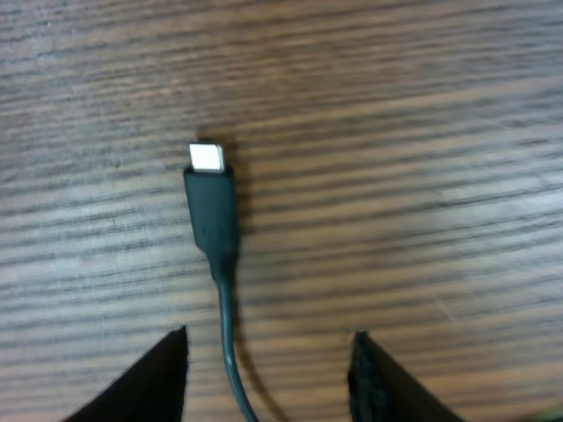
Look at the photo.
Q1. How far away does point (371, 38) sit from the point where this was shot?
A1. 0.079 m

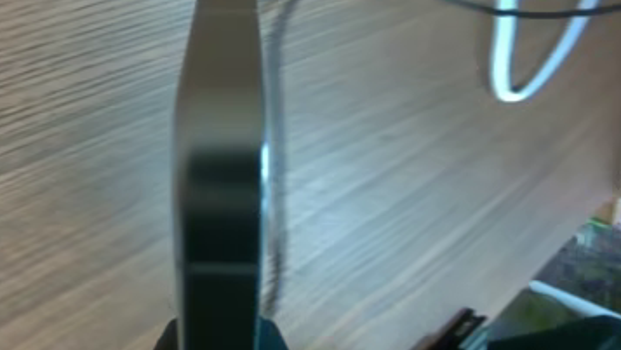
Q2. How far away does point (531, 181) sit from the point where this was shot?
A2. 0.610 m

